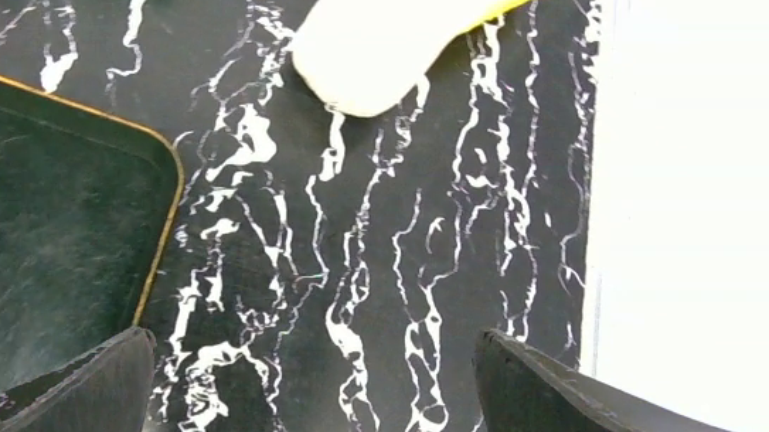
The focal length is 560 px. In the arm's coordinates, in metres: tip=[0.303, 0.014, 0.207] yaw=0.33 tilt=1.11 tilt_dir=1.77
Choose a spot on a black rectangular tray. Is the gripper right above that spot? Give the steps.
Black rectangular tray: at (19, 204)
Going straight down, the gripper lands at: (238, 376)
Offset right in the picture: about -0.128 m
Offset up in the picture: about 0.096 m
Picture right, in the arm's axes = (cos(yaw), sin(yaw)) = (cos(0.33), sin(0.33)) = (0.946, 0.324)
Picture up, in the arm's axes = (-sin(yaw), cos(yaw)) = (-0.324, 0.946)
Move = offset right * picture right + offset up * picture up = -0.128 * (0.946, 0.324) + 0.096 * (-0.324, 0.946) = (-0.152, 0.049) m
New position = tip + move = (0.303, 0.014) + (-0.152, 0.049) = (0.151, 0.063) m
Distance to move = sqrt((-0.152)^2 + 0.049^2) = 0.160 m
Lined up (within 0.02 m)? 0.160 >= 0.02, so no
